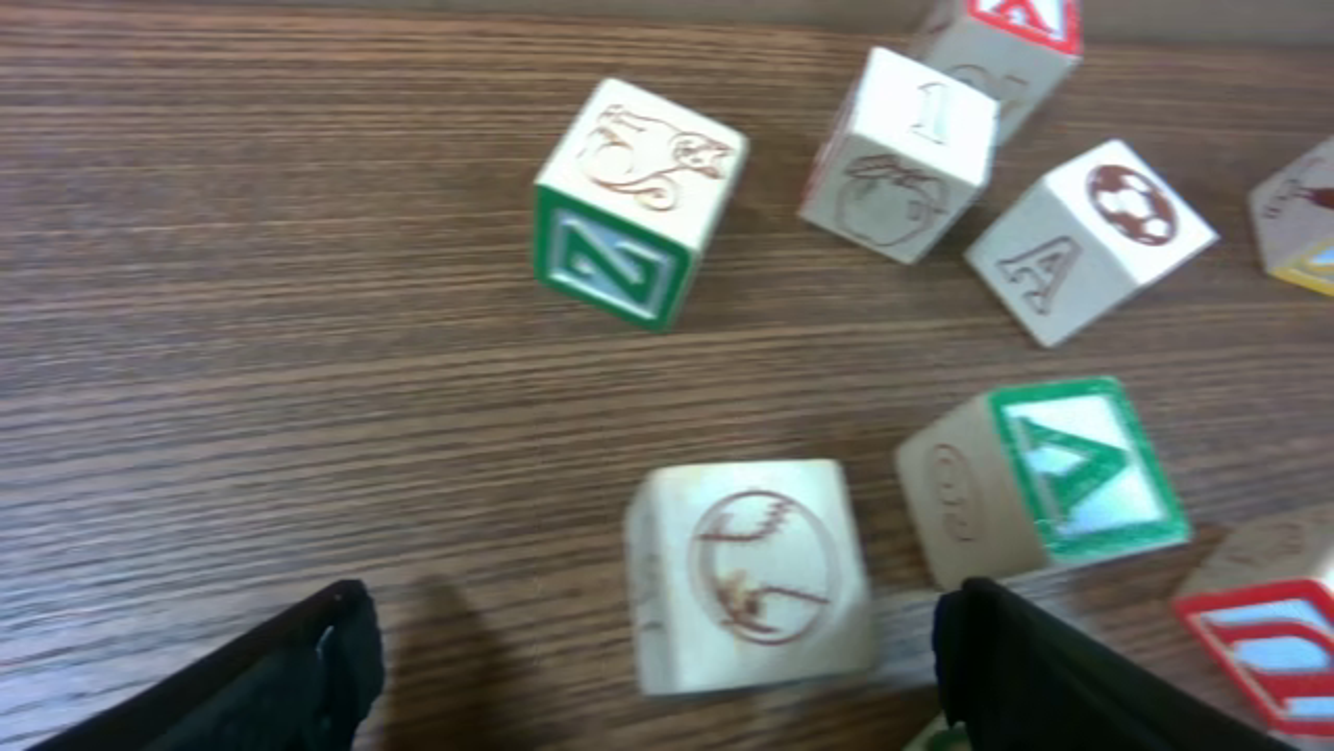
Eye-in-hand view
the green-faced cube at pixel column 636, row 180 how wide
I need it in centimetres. 3.1 cm
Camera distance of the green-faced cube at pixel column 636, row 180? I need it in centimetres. 11.9 cm
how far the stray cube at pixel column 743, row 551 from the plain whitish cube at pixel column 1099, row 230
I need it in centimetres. 10.5 cm
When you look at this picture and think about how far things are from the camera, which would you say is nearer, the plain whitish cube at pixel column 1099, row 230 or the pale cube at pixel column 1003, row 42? the plain whitish cube
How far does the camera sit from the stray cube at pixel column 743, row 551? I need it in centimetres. 9.6 cm
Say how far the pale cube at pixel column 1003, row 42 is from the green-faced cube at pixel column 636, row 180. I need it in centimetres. 10.8 cm
